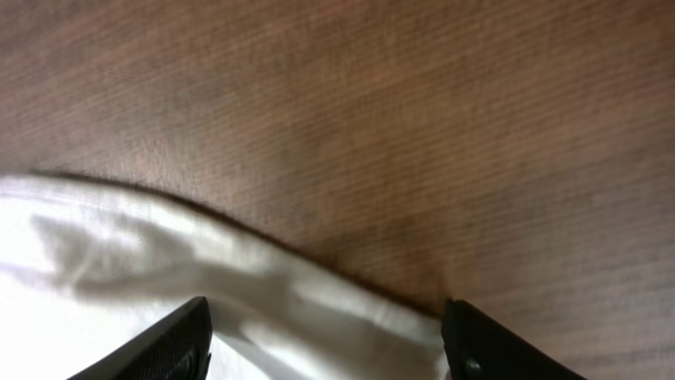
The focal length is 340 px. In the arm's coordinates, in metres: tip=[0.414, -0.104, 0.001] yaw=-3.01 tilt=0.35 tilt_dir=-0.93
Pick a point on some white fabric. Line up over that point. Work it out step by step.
White fabric: at (113, 253)
Where the gripper would land: (340, 295)
Error right in the picture ~ -0.084 m
Error up in the picture ~ 0.008 m
Picture right, in the arm's axes = (cos(yaw), sin(yaw)) = (cos(-3.01), sin(-3.01)) = (-0.991, -0.131)
Picture up, in the arm's axes = (-sin(yaw), cos(yaw)) = (0.131, -0.991)
Move = error right * picture right + error up * picture up = -0.084 * (-0.991, -0.131) + 0.008 * (0.131, -0.991) = (0.084, 0.003) m
Goal = tip + move = (0.414, -0.104) + (0.084, 0.003) = (0.498, -0.101) m
Distance to move = sqrt(0.084**2 + 0.003**2) = 0.084 m
Lined up to begin with (within 0.02 m)? 0.084 >= 0.02, so no
